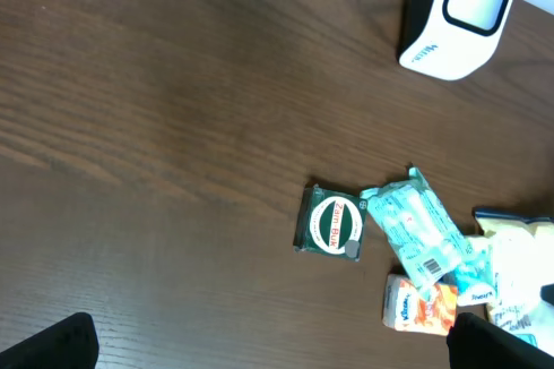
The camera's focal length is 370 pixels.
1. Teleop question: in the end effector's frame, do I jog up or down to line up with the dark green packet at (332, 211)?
Down.
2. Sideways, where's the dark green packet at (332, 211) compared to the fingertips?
0.061 meters to the right.
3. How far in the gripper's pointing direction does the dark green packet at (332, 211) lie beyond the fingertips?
0.248 meters.
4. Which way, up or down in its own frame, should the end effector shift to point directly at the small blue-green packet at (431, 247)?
Down.
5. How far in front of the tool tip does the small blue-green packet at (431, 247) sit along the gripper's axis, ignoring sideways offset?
0.246 meters.
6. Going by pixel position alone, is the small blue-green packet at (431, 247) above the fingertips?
Yes.
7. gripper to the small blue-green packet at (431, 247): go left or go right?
Right.
